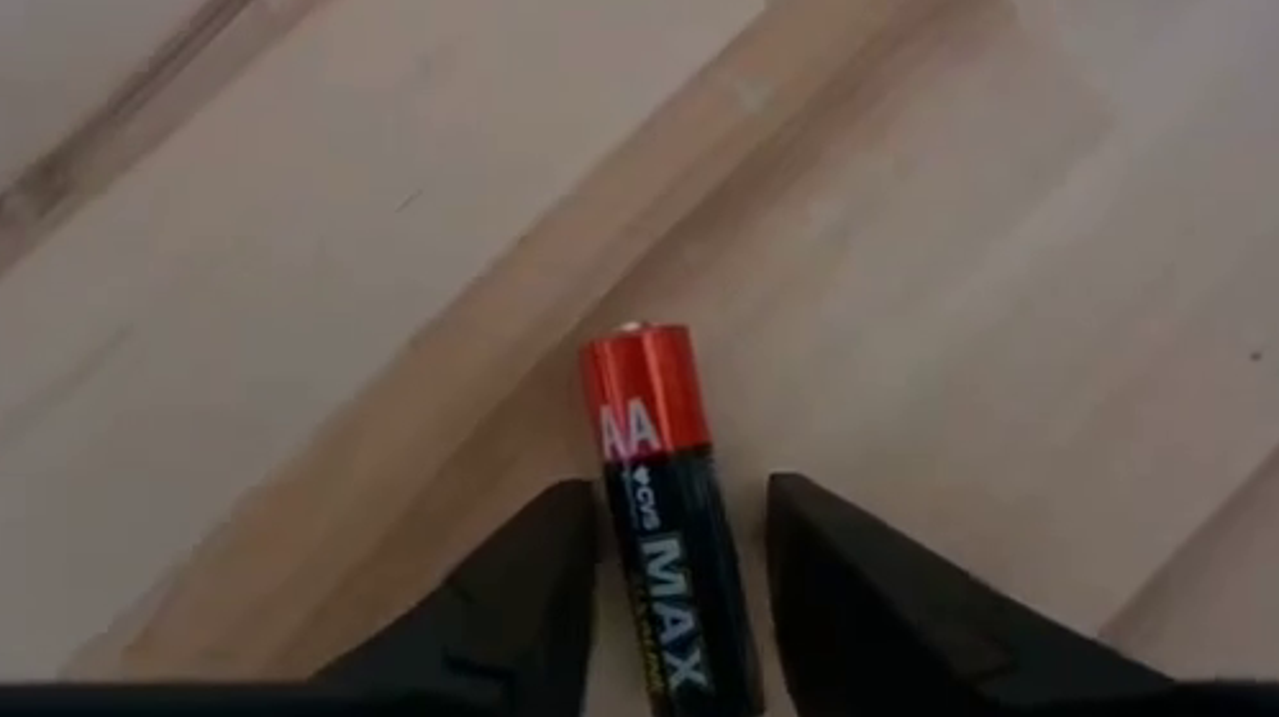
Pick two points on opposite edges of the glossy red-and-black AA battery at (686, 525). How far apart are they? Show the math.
Real size ≈ 1.3 cm
Endpoints: (619, 540), (724, 518)
Size in pixels = √((724 - 619)² + (540 - 518)²) = 107 px
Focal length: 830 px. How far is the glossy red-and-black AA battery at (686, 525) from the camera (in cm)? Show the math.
Depth = focal length · real size / size in pixels = 830 · 1.3 / 107 = 10.1 cm
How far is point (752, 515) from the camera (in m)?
0.111
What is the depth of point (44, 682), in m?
0.106
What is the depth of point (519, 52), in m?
0.115
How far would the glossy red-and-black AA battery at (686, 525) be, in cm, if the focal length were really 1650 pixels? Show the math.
Depth = focal length · real size / size in pixels = 1650 · 1.3 / 107 = 20.0 cm
